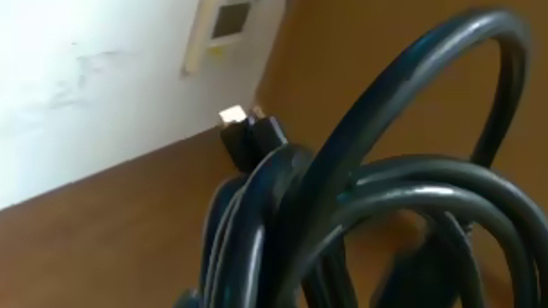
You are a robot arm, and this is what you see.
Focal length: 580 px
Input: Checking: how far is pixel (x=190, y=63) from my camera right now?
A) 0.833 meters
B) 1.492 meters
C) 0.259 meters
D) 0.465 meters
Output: A)
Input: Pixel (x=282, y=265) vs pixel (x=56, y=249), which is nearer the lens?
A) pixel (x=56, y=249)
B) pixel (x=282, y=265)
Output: B)
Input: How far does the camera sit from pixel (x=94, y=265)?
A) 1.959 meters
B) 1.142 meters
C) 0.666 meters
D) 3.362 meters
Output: C)
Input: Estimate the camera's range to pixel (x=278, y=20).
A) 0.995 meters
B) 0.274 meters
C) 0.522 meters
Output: A)
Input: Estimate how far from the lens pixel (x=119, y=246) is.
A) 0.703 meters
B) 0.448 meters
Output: A)
